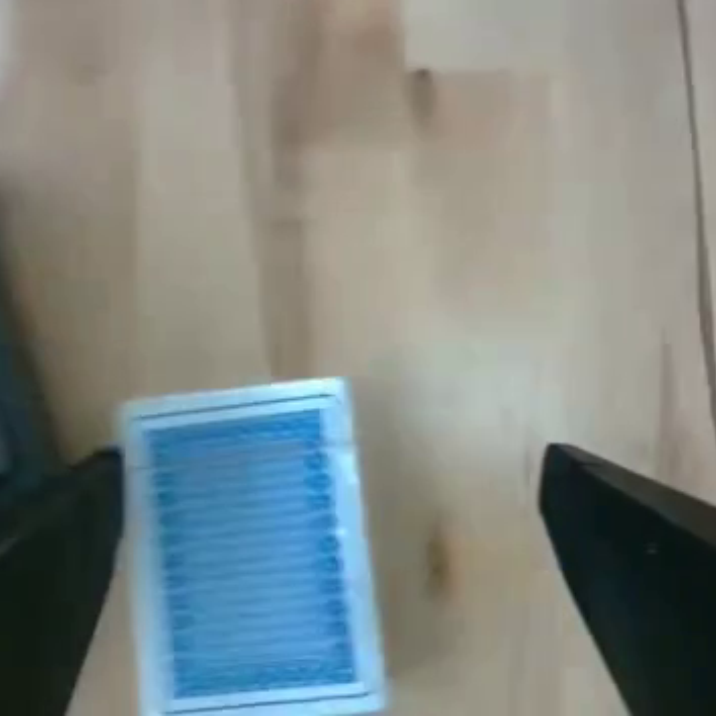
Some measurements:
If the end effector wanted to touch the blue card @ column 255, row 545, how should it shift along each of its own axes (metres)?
0.016 m to the left, 0.053 m down, 0.054 m forward
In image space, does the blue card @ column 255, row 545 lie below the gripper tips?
yes
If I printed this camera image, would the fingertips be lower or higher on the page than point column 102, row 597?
higher
